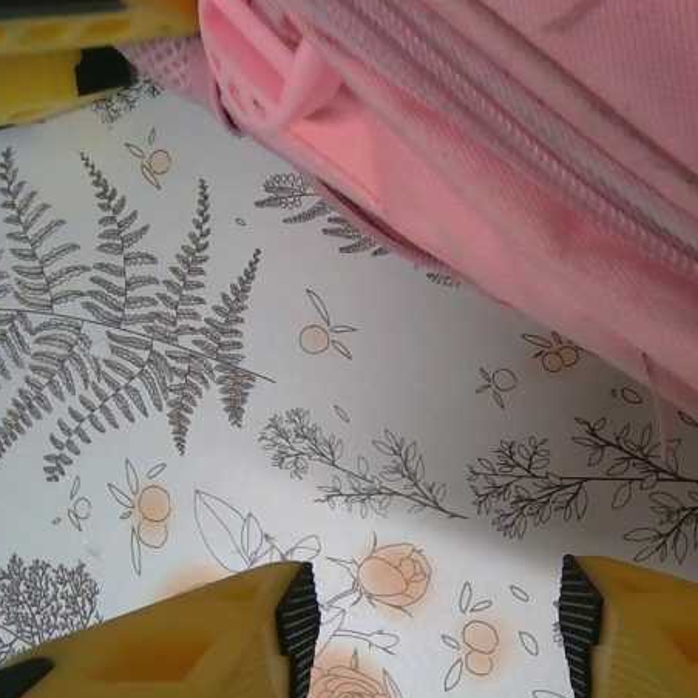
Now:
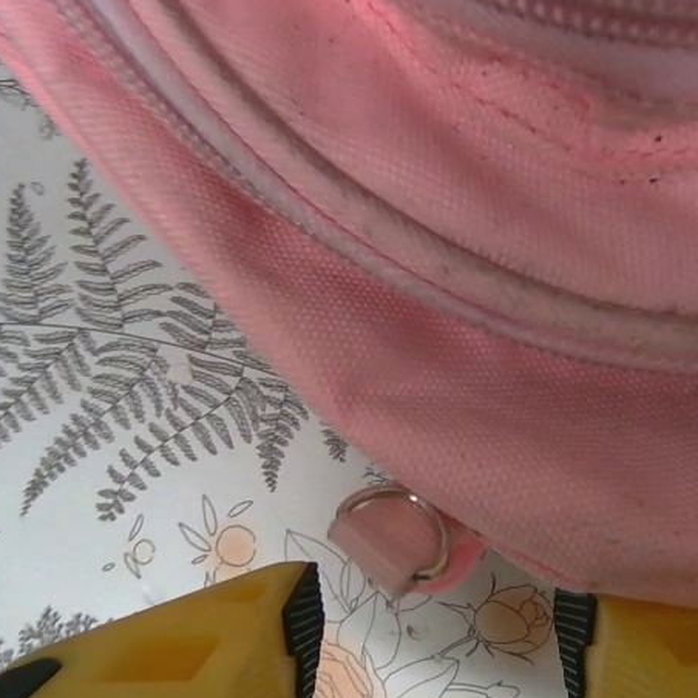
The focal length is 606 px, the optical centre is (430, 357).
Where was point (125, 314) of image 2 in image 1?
[53, 295]
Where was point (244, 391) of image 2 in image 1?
[155, 363]
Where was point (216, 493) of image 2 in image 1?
[136, 456]
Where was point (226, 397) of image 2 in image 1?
[139, 369]
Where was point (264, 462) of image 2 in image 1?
[174, 428]
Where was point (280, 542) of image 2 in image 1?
[190, 501]
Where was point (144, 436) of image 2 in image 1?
[76, 406]
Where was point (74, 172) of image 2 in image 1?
[2, 161]
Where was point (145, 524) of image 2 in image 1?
[82, 484]
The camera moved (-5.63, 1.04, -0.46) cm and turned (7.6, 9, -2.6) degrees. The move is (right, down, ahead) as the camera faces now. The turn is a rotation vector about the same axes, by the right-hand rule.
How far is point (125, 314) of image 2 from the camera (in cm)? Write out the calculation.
In image 1: (53, 295)
Lens distortion: small
With the camera's turn undone = (53, 295) rotated by (-7.6, -9, 2.6) degrees = (-89, 352)
Parallax in x = -89 - 125 = -214 px
Pixels from centre = -89 - 430 = -519 px
Depth = (focal length × move right - pixels from centre × move ahead) / parallax = (606 × (-5.63) - (-519) × (-0.46)) / (-214) = (-3411.78 - 238.74) / (-214) = -3650.52 / (-214) = 17.1 cm
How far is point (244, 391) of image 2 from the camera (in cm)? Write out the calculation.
In image 1: (155, 363)
Lens distortion: small
With the camera's turn undone = (155, 363) rotated by (-7.6, -9, 2.6) degrees = (25, 432)
Parallax in x = 25 - 244 = -219 px
Pixels from centre = 25 - 430 = -405 px
Depth = (focal length × move right - pixels from centre × move ahead) / parallax = (606 × (-5.63) - (-405) × (-0.46)) / (-219) = (-3411.78 - 186.3) / (-219) = -3598.08 / (-219) = 16.4 cm
